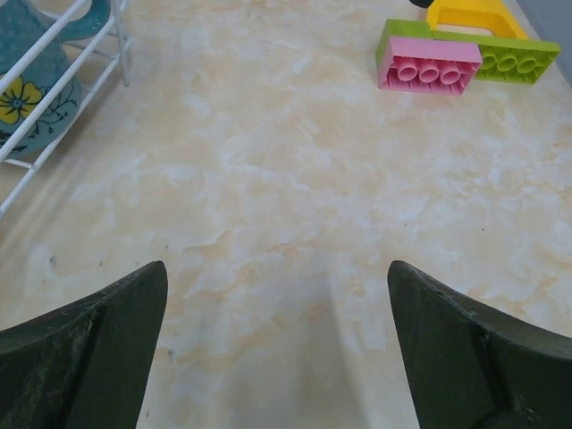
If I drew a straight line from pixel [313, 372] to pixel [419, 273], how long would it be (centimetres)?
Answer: 9.3
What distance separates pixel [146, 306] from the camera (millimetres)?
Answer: 124
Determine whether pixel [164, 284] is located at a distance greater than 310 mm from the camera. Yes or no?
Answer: no
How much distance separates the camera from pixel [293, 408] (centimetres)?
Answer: 18.4
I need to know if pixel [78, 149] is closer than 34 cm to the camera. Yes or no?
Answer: yes
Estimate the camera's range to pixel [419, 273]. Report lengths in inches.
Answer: 5.1
